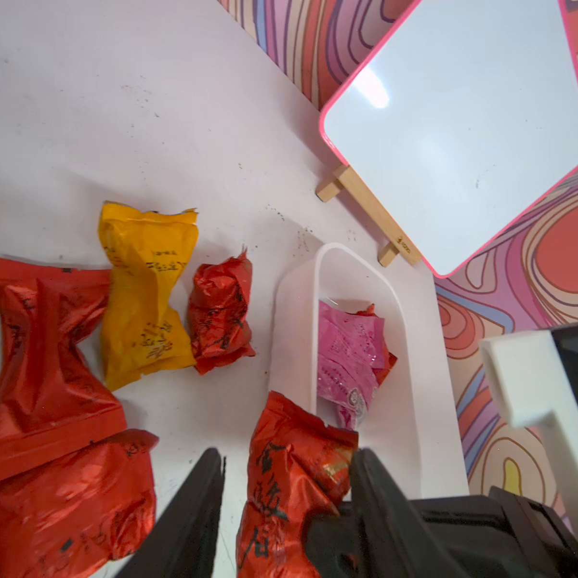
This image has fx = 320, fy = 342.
Input: Lateral offset, tool tip to the buried red sachet at pixel (385, 360)?
Output: Right: 10.5 centimeters
Input: I need the approach-axis distance from the fingertips to the buried red sachet at pixel (385, 360).
Output: Roughly 21.0 centimeters
